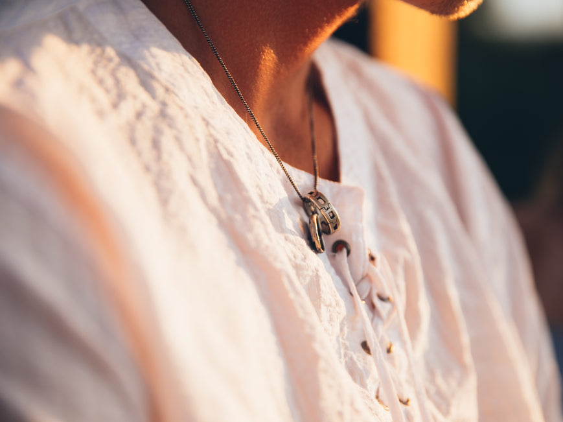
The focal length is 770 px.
How far is the metal pendant at pixel (x=320, y=218) located from point (x=461, y=363)?

Around 106 millimetres.

At what distance from the camera does the metal pendant at pixel (x=320, y=218) appear?

316 millimetres or so.

Is point (x=198, y=171) less than 500 millimetres away from where the picture was taken?

yes

What is the depth value of point (x=461, y=363)?

Around 363 millimetres.

the depth at point (x=98, y=330)?

Approximately 242 millimetres.

How far off is point (x=391, y=256) from whoever took this picture?

It's roughly 357 millimetres from the lens.

